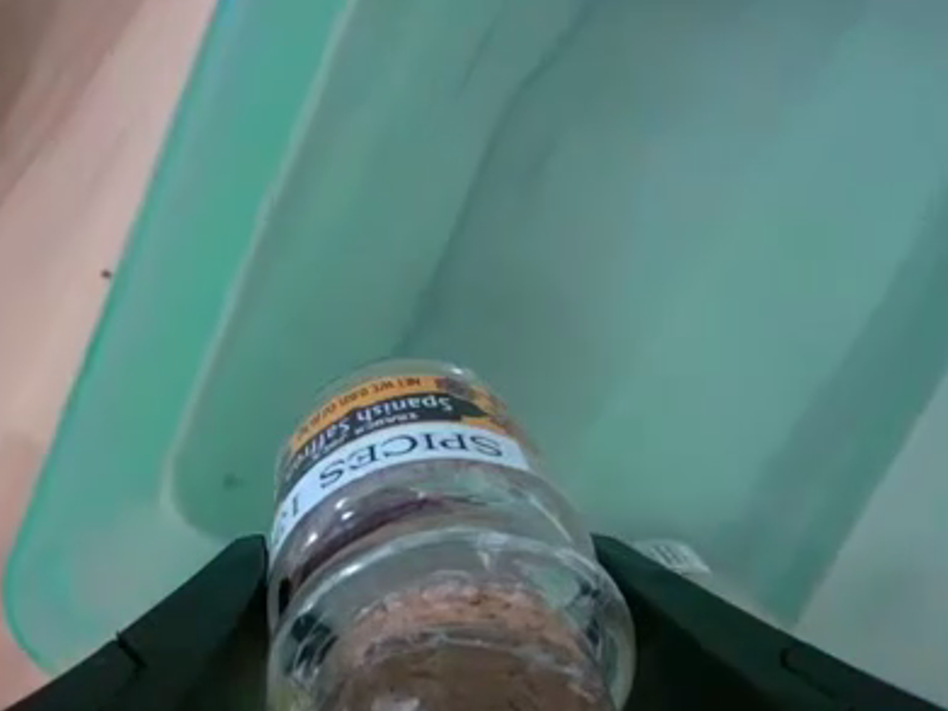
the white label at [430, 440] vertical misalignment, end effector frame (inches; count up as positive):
0.9
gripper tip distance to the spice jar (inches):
1.5
